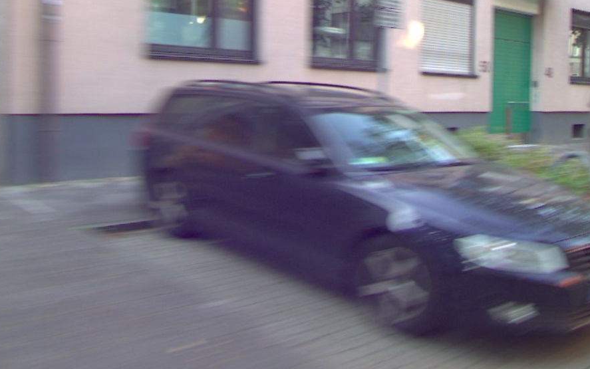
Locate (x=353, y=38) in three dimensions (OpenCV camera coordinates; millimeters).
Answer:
(1078, -2599, 12064)

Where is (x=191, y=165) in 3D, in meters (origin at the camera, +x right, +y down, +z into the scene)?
(-0.95, -0.17, 6.02)

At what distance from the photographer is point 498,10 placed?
15.6m

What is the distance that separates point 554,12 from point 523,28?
1.12m

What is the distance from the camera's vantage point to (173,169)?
6343 mm

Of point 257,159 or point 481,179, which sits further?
point 257,159

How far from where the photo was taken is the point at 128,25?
8.71m

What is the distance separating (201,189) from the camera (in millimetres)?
5888

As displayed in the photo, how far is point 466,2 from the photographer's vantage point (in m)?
14.4

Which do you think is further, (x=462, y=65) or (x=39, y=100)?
(x=462, y=65)

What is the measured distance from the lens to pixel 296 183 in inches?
196

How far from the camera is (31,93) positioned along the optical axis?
791 cm

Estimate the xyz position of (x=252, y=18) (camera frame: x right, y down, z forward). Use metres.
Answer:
(-0.69, -2.56, 10.39)

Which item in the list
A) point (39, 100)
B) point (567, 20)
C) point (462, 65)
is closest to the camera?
point (39, 100)

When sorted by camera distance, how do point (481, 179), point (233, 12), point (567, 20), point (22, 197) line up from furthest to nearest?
point (567, 20) > point (233, 12) > point (22, 197) > point (481, 179)

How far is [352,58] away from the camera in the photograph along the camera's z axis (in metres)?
12.1

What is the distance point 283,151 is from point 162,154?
177cm

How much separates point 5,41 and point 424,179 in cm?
562

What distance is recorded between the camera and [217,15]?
38.9ft

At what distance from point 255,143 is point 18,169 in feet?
12.6

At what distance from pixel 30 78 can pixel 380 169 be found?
5189mm

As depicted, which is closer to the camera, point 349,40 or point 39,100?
point 39,100

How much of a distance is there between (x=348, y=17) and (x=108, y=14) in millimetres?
5029
